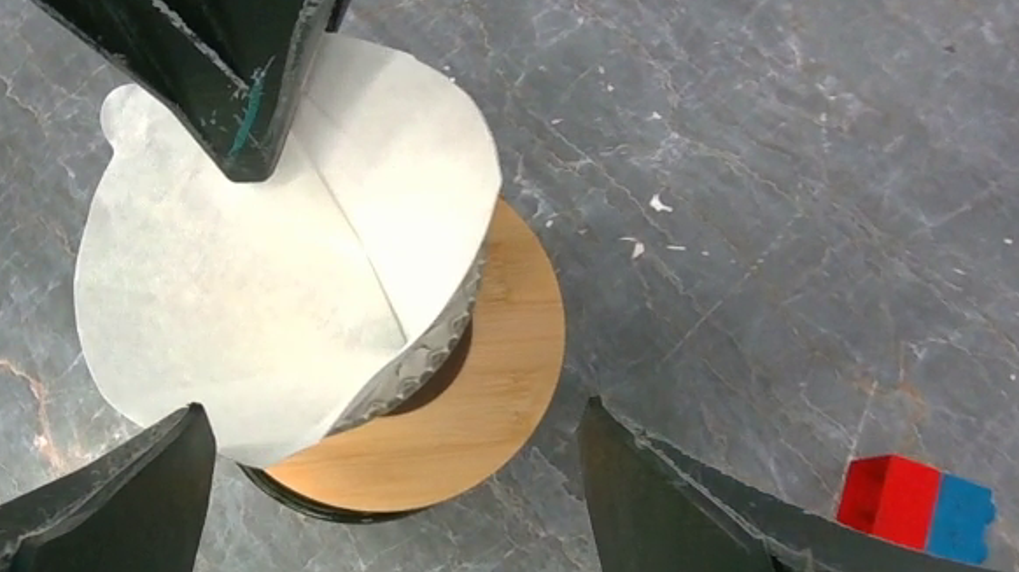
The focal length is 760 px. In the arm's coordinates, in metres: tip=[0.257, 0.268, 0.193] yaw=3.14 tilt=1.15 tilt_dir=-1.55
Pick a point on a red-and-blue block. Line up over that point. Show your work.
Red-and-blue block: pixel (909, 504)
Going straight down, the gripper lands at: (413, 466)
Gap right in the picture ≈ 0.186 m
Gap up in the picture ≈ -0.010 m
Picture right, in the arm's axes = (cos(yaw), sin(yaw)) = (cos(3.14), sin(3.14)) = (-1.000, 0.002)
Picture up, in the arm's axes = (-sin(yaw), cos(yaw)) = (-0.002, -1.000)
Move = gap right · picture right + gap up · picture up = 0.186 · (-1.000, 0.002) + (-0.010) · (-0.002, -1.000) = (-0.186, 0.010) m
New position = tip + move = (0.257, 0.268) + (-0.186, 0.010) = (0.071, 0.278) m
Length of the move = √((-0.186)² + 0.010²) = 0.186 m
Lined up already (within 0.02 m)? 0.186 ≥ 0.02, so no
